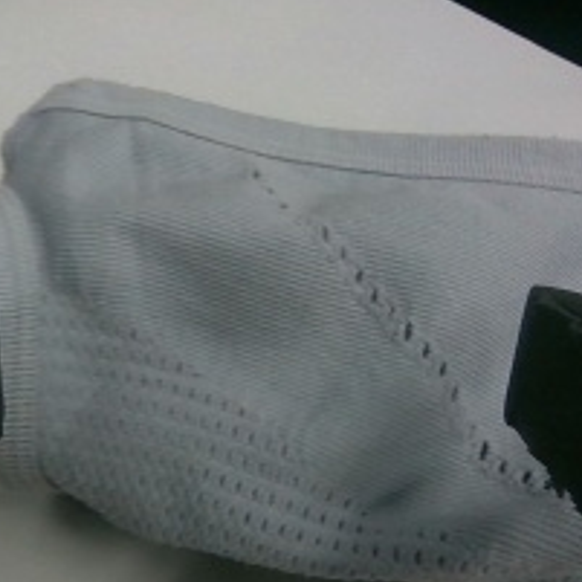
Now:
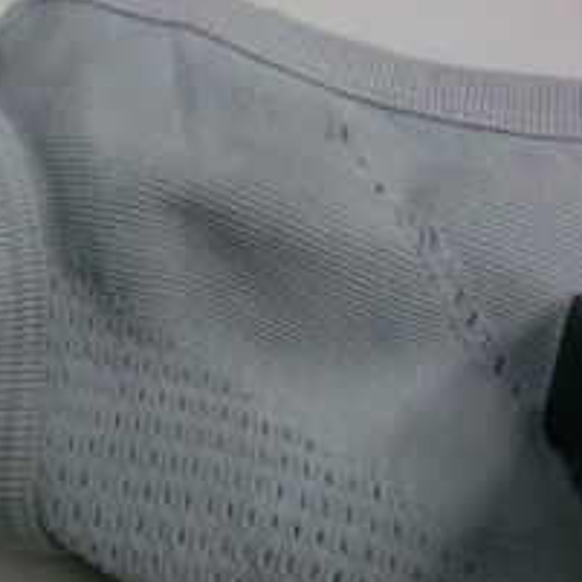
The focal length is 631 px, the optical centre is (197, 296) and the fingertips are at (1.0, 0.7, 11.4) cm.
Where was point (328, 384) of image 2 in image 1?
[265, 360]
